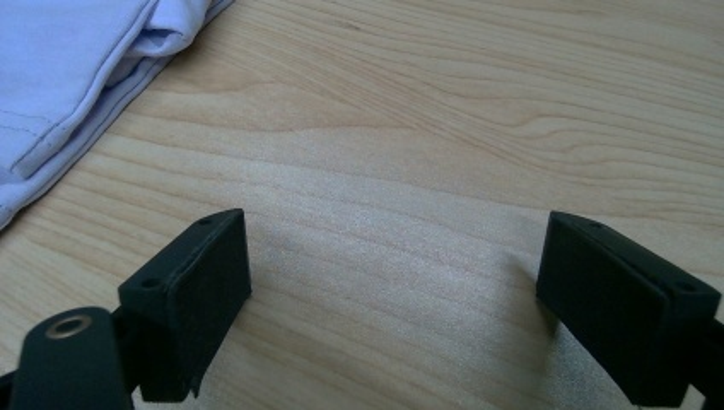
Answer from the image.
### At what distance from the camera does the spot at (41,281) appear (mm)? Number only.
102

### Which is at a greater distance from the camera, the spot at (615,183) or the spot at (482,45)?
spot at (482,45)

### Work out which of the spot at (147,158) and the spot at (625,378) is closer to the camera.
spot at (625,378)

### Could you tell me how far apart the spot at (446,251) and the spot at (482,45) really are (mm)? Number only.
93

